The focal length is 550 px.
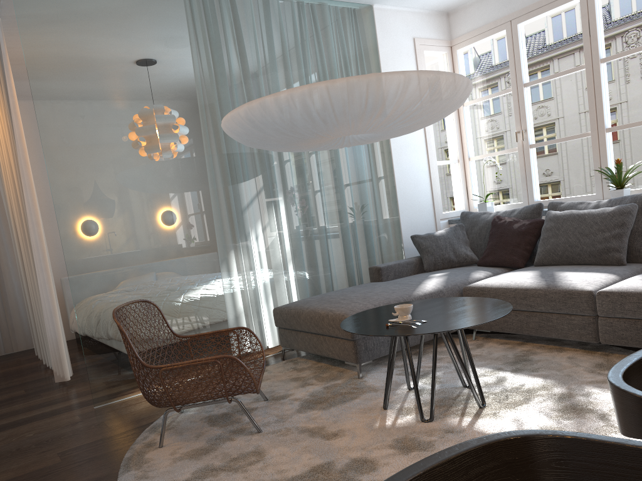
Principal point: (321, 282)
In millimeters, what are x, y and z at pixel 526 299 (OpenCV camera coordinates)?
(1276, 105, 3446)

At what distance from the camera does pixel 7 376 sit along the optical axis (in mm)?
5017

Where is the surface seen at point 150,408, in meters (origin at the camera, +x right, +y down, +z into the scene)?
(-1.07, 0.79, 3.46)

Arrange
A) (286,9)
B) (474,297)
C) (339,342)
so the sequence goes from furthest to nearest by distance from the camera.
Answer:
1. (286,9)
2. (339,342)
3. (474,297)

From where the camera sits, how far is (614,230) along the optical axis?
3.64 meters

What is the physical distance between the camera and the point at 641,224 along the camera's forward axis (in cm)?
364

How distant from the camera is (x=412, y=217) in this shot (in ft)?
17.0

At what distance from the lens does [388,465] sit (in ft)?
7.28

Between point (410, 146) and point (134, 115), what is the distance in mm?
2536

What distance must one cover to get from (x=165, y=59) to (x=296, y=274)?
1842mm

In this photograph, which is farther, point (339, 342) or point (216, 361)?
point (339, 342)

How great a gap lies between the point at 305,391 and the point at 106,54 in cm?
254

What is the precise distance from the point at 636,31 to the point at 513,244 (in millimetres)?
61121

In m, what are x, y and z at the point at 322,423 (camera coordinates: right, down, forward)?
(0.01, 0.70, 2.76)

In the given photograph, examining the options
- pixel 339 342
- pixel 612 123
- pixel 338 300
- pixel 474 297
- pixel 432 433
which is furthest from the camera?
pixel 612 123

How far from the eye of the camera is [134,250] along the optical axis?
3.76 meters

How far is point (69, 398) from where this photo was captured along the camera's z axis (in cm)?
397

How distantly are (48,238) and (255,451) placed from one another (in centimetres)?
500

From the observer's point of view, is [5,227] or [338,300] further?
[5,227]

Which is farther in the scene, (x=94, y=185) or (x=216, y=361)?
(x=94, y=185)

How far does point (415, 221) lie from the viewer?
5.21m

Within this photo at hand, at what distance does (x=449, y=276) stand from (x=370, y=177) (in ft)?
4.11

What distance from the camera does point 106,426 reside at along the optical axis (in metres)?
3.22
